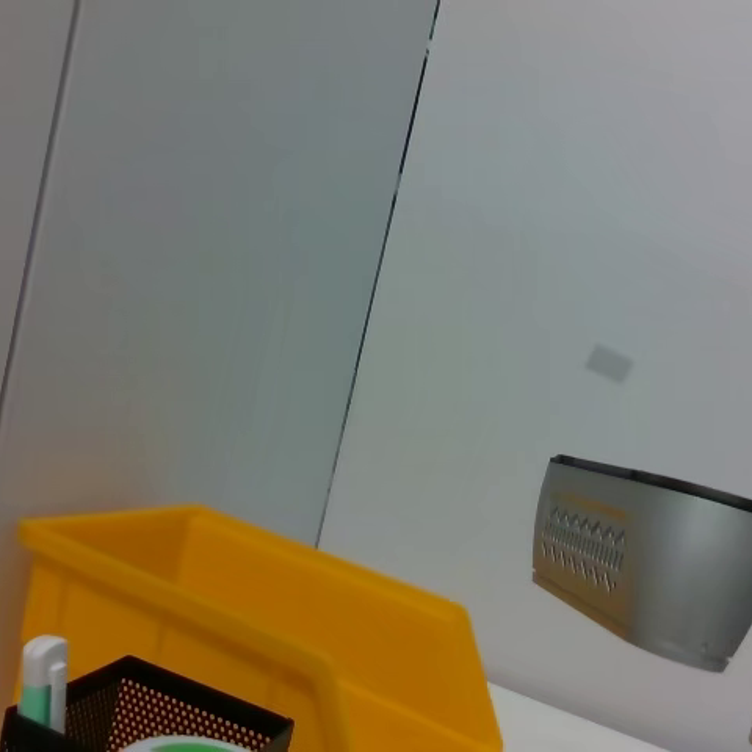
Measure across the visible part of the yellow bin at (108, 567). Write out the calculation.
Actual span ≈ 24.1 cm
Edges: (34, 554), (493, 716)
Span in the image = √((493 − 34)² + (716 − 554)²) = 487 px
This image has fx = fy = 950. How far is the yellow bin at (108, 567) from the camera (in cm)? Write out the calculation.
Distance = focal length × actual span ÷ span in the image = 950 × 24.1 ÷ 487 = 47.0 cm
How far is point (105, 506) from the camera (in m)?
0.544
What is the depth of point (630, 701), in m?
0.726
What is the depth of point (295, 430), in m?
0.740
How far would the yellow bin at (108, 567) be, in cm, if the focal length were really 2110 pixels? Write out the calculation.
Distance = focal length × actual span ÷ span in the image = 2110 × 24.1 ÷ 487 = 104.4 cm
